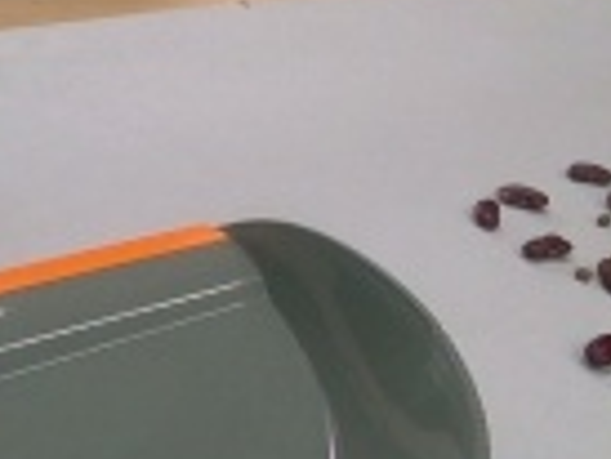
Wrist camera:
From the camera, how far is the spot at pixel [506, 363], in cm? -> Close to 27.3 centimeters.
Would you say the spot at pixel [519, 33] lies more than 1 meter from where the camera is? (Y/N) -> N
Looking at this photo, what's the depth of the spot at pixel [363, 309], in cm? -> I'd estimate 24.6 centimeters.
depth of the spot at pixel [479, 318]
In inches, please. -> 11.4 inches, roughly.
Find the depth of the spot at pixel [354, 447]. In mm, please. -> The spot at pixel [354, 447] sits about 225 millimeters away.
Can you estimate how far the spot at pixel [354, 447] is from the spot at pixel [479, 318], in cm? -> That's roughly 7.8 centimeters.
